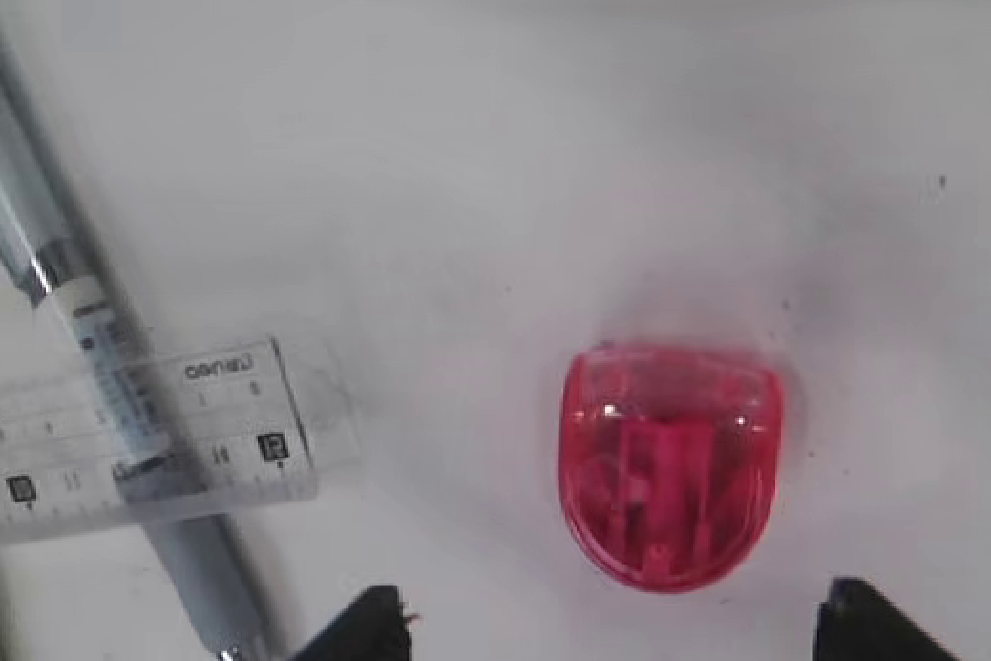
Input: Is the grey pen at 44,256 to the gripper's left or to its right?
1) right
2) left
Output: 2
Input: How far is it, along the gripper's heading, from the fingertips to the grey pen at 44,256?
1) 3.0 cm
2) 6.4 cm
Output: 2
